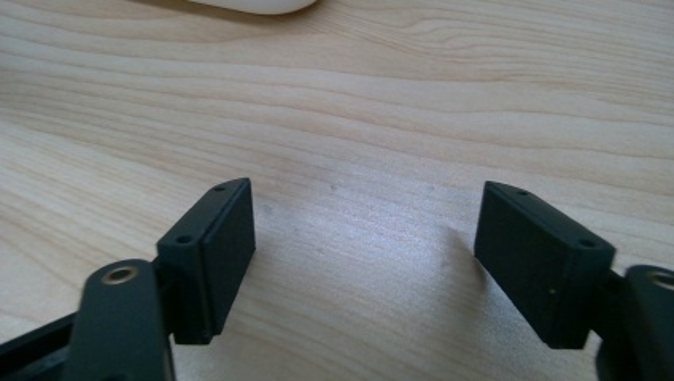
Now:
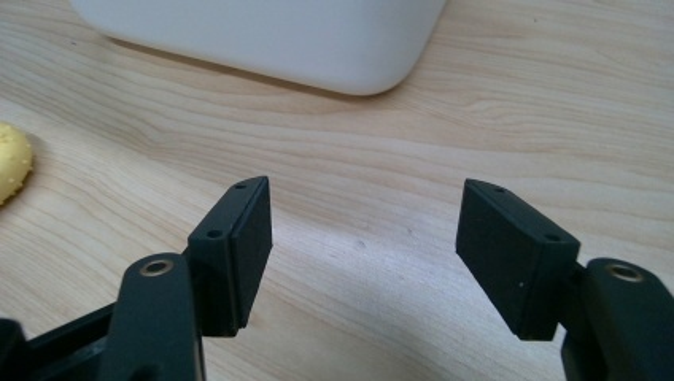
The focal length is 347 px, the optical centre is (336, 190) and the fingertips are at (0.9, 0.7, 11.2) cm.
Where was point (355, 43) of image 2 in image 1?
out of view
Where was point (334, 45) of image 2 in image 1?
out of view
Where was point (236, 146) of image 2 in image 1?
[98, 87]
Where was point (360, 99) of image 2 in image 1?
[269, 20]
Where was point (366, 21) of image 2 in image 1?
out of view
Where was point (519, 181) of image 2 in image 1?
[471, 117]
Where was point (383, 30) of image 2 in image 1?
out of view
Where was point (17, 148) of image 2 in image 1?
out of view
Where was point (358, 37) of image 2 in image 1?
out of view
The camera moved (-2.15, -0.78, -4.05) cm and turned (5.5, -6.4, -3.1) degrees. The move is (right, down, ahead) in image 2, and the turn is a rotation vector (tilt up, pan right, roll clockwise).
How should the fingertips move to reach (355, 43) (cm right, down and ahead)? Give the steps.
Same point in image 1: out of view, so can't triangulate
Depth ≈ 16.6 cm
Right of the camera = (x − centre x) × depth ÷ focal length = (355 − 336) × 16.6 ÷ 347 = 0.9 cm
Down from the camera = (y − centre y) × depth ÷ focal length = (43 − 190) × 16.6 ÷ 347 = -7.0 cm
From the fingertips = (right, down, depth) − fingertips = (0.9, -7.0, 16.6) − (0.9, 0.7, 11.2) = (0.0, -7.7, 5.4) cm
Would closing now pinch that exact spot? no
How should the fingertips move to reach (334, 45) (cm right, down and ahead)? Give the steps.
Same point in image 1: out of view, so can't triangulate
Depth ≈ 17.0 cm
Right of the camera = (x − centre x) × depth ÷ focal length = (334 − 336) × 17.0 ÷ 347 = -0.1 cm
Down from the camera = (y − centre y) × depth ÷ focal length = (45 − 190) × 17.0 ÷ 347 = -7.1 cm
From the fingertips = (right, down, depth) − fingertips = (-0.1, -7.1, 17.0) − (0.9, 0.7, 11.2) = (-1.0, -7.8, 5.8) cm
Would closing now pinch that exact spot? no
